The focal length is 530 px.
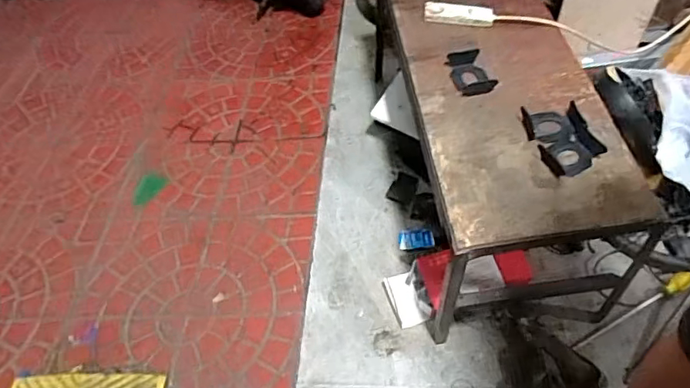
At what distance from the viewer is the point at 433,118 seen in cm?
93.5

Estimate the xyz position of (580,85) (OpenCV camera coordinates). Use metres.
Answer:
(0.453, -0.208, 0.967)

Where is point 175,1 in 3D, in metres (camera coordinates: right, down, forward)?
(-0.582, -0.672, 1.905)

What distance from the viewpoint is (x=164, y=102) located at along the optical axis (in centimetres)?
158.6

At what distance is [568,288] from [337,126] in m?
0.74

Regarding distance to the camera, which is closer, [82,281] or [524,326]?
[524,326]

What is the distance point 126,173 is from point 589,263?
115.2 centimetres

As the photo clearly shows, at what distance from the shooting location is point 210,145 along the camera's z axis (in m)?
1.45

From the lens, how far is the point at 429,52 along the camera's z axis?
40.83 inches

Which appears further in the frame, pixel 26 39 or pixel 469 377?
pixel 26 39

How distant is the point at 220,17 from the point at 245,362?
119.7 cm

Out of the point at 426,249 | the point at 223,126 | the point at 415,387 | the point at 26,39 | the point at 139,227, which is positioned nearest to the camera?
the point at 415,387

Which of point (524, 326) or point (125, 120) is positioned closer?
point (524, 326)

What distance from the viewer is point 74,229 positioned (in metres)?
1.34

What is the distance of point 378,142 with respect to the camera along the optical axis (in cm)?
138.8

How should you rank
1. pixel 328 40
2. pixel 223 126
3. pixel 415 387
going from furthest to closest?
pixel 328 40
pixel 223 126
pixel 415 387

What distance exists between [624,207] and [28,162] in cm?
145.6

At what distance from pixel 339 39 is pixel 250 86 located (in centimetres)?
31.1

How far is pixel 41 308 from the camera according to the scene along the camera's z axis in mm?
1223

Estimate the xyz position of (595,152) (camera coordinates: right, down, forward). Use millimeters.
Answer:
(429, -71, 863)

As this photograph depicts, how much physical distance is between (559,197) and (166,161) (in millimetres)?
1003

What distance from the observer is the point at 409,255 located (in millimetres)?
1183

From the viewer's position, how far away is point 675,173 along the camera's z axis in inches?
45.93
